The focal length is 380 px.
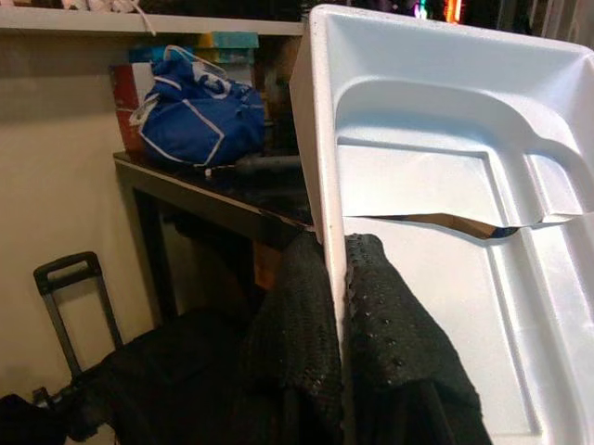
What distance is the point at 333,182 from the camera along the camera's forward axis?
0.09m

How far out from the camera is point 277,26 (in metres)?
0.98

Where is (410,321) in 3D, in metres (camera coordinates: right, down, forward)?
(0.019, 0.017, 0.063)

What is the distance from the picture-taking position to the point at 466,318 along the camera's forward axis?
122 millimetres

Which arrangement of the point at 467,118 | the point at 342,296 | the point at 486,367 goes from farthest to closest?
the point at 467,118, the point at 486,367, the point at 342,296

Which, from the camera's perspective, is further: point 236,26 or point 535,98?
point 236,26

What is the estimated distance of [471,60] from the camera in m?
0.13

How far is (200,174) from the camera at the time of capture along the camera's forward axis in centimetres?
70.7

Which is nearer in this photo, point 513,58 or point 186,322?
point 513,58

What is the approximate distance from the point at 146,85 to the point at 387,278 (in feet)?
2.88

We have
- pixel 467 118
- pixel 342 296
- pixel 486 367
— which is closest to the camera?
pixel 342 296

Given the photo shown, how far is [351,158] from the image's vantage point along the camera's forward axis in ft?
0.45

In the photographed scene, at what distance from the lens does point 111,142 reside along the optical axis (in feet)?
2.98

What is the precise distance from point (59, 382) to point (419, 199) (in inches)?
43.58

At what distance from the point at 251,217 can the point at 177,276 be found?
0.56m

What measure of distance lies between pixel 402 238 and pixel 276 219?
1.325 feet

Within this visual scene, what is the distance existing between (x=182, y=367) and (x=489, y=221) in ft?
2.62

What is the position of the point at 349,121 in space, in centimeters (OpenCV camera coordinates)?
(1.8, -3.7, 13.8)

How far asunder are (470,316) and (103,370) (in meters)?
0.90

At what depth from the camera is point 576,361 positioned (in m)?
0.12

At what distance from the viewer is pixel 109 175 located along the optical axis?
919mm

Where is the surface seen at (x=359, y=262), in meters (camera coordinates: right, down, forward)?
(0.012, 0.008, 0.076)
